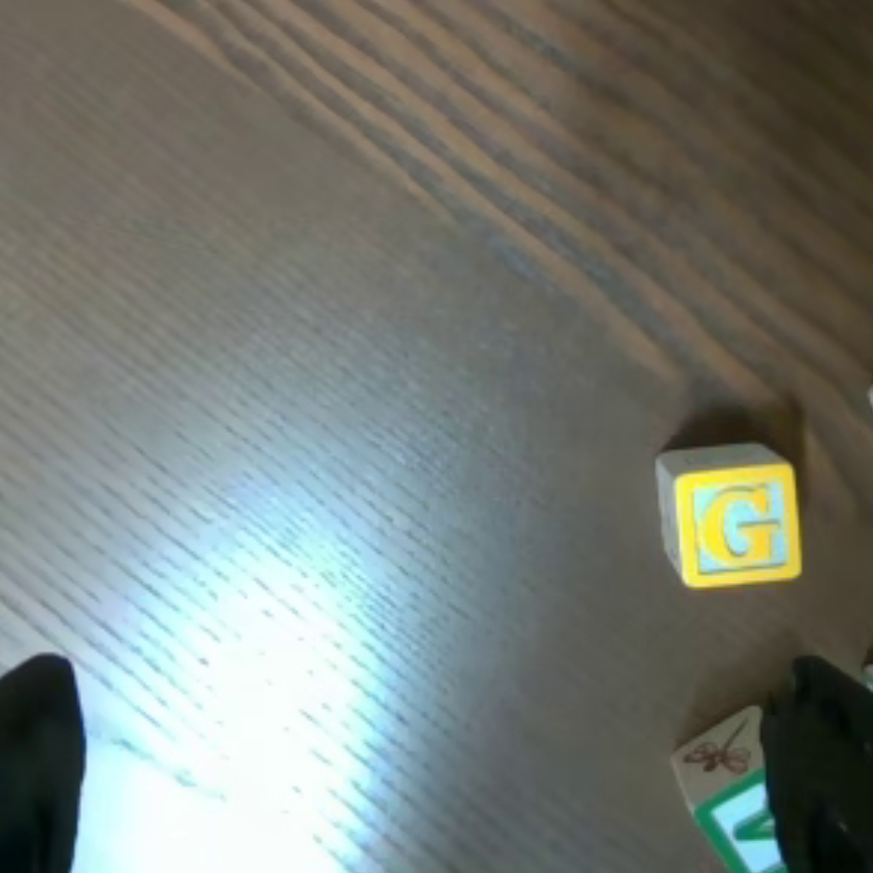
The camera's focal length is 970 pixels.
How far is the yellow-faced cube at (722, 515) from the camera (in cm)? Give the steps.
True span ≈ 3.4 cm
Opposite edges: (661, 521), (797, 509)
Apparent span = √((797 − 661)² + (521 − 509)²) = 137 px
Depth = focal length × true span / apparent span = 970 × 3.4 / 137 = 24.1 cm
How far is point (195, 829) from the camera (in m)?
0.299
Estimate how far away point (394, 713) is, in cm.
29.0
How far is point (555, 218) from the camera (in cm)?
27.1
